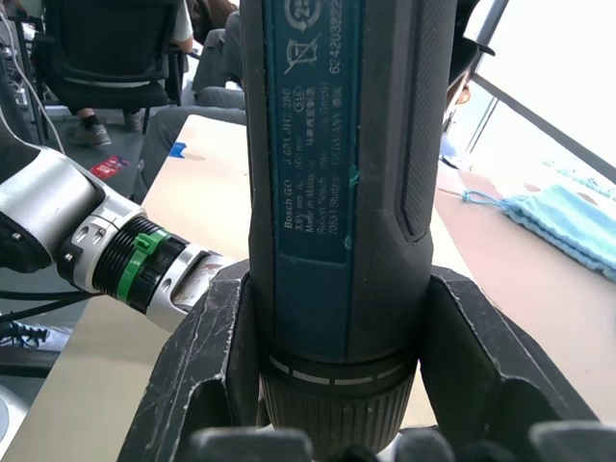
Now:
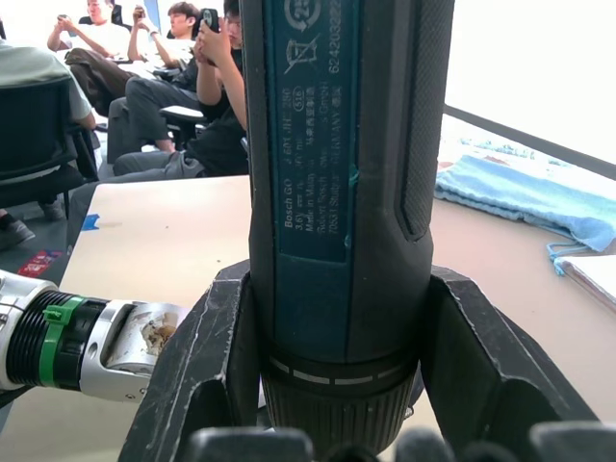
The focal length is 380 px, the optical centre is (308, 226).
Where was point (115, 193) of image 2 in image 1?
[204, 128]
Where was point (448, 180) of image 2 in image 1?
[530, 206]
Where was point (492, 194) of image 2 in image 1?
[575, 235]
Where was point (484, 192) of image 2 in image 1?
[567, 230]
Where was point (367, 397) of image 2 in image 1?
on the gripper
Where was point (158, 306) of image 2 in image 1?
[237, 258]
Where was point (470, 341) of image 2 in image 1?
on the gripper
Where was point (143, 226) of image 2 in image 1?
[223, 168]
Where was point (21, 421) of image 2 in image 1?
[93, 317]
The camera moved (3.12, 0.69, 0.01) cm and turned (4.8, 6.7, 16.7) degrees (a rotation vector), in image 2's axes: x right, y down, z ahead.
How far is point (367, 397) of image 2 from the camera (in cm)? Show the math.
Same point in image 1: it moves with the camera, so can't triangulate
Depth ≈ 7.7 cm
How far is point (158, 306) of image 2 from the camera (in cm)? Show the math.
Same point in image 1: (237, 258)
Lens distortion: small
With the camera's turn undone = (237, 258) rotated by (-4.8, -6.7, -16.7) degrees = (207, 318)
Disparity in x = 207 - 158 = 49 px
Pixels from centre = 207 - 308 = -101 px
Depth = (focal length × move right - pixels from centre × move ahead) / disparity = (380 × 3.12 - (-101) × 0.01) / 49 = (1185.6 - (-1.01)) / 49 = 1186.61 / 49 = 24.2 cm
